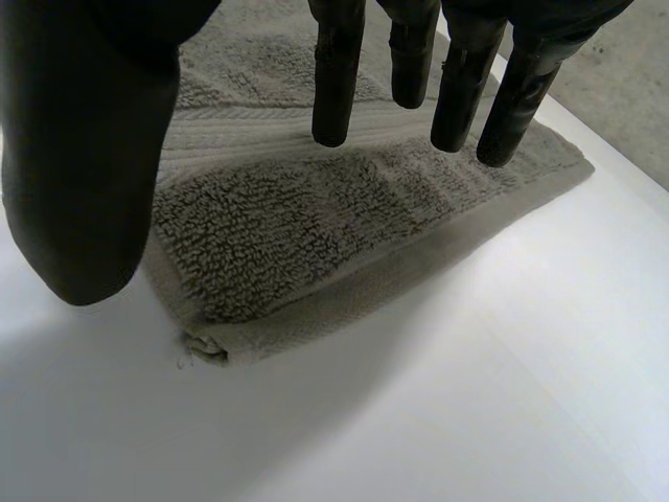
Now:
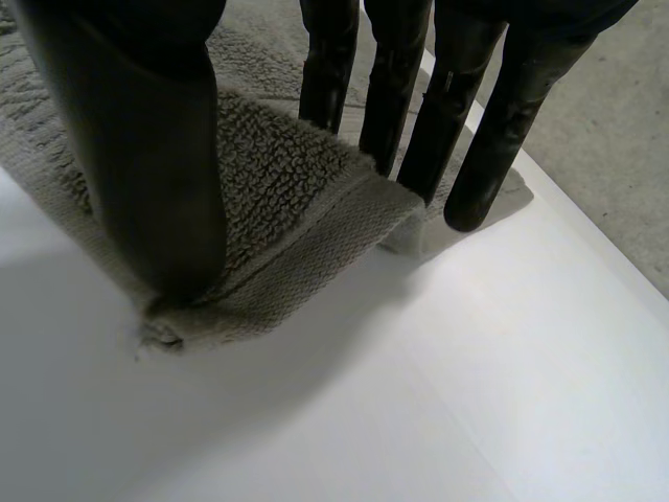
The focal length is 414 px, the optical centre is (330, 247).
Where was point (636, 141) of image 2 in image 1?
out of view
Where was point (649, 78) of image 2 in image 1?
out of view
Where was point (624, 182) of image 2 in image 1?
out of view
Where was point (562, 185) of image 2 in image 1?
[627, 153]
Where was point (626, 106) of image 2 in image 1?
out of view
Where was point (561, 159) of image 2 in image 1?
[623, 126]
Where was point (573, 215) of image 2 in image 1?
[641, 183]
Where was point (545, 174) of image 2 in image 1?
[606, 143]
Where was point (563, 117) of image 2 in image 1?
[622, 82]
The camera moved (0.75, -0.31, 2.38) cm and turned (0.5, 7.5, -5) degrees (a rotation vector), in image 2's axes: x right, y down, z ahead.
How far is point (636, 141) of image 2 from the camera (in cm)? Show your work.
Match in image 1: out of view, so can't triangulate
Depth by eye ≈ 52.4 cm
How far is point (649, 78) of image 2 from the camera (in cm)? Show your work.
Match in image 1: out of view, so can't triangulate
Depth by eye ≈ 50.3 cm
